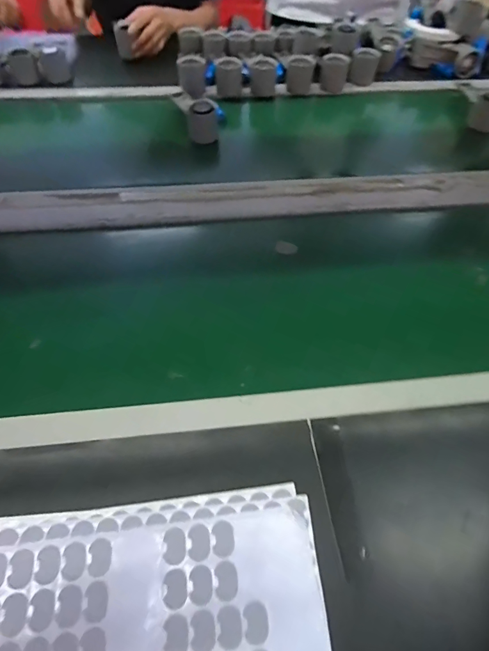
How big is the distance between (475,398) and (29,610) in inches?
18.97

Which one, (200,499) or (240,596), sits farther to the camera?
(200,499)

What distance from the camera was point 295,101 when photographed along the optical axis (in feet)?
3.010

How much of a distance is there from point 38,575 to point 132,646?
101 millimetres

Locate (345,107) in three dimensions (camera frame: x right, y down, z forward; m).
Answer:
(0.268, -0.581, 1.003)

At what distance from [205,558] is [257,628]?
2.68 inches

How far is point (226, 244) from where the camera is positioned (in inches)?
29.10

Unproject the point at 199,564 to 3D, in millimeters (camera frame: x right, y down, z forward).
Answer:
(-40, 214, 336)

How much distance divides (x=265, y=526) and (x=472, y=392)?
10.95 inches

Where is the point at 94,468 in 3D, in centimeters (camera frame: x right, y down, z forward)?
(-14.9, 14.2, 37.5)

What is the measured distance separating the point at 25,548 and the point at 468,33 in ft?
4.520

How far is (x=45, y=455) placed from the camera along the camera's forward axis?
0.377 m

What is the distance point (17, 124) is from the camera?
92.3cm

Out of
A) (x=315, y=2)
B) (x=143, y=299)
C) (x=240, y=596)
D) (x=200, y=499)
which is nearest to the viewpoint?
(x=240, y=596)

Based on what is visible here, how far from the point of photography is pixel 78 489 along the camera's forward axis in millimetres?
369

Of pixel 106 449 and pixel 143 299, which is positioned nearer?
pixel 106 449

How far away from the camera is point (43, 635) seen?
0.308 meters

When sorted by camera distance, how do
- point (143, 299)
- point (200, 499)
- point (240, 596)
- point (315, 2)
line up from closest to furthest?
point (240, 596), point (200, 499), point (143, 299), point (315, 2)

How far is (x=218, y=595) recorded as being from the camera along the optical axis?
0.325 metres

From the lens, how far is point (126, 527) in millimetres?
349

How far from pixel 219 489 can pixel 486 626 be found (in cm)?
26.9

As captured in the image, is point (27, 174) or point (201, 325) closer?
point (201, 325)

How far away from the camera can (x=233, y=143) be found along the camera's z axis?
35.32 inches
